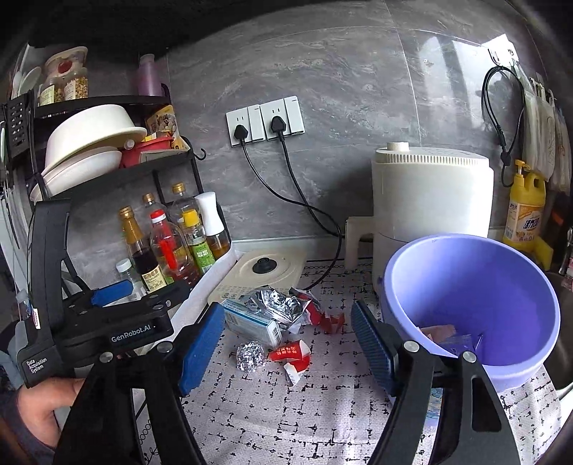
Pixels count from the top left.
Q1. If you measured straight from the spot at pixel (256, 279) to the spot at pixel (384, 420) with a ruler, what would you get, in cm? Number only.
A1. 36.3

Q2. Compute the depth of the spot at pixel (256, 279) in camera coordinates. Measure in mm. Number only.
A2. 464

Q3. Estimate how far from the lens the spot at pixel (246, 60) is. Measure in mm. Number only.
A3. 373

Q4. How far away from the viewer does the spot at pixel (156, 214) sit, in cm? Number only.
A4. 39.9

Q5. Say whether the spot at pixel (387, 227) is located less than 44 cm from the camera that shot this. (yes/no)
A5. yes

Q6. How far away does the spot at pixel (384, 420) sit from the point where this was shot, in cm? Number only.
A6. 17.8

